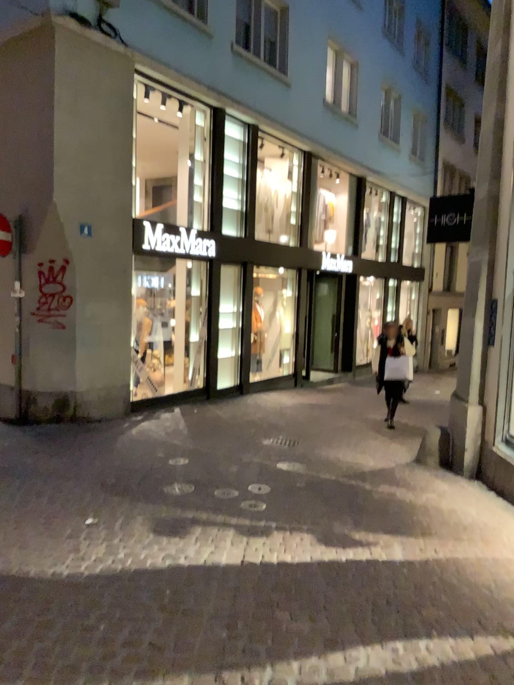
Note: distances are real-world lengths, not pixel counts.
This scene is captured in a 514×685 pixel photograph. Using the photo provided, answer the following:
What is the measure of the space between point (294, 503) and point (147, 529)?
48.9 inches

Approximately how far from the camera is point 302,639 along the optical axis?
8.49 ft

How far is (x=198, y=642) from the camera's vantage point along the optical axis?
253cm

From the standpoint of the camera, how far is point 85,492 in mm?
4555

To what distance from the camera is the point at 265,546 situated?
366 cm

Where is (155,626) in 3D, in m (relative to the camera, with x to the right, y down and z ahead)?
(-0.47, 1.35, 2.65)

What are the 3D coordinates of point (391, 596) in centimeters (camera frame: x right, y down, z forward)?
(72, 139, 303)

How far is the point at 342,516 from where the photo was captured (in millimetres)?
4254

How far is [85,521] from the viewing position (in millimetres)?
3941

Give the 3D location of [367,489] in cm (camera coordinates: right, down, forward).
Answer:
(96, 134, 494)

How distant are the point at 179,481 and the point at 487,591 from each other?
2677 mm

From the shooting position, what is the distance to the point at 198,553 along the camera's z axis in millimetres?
3498

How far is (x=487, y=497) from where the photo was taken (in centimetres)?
486

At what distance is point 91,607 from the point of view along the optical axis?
2.79 m
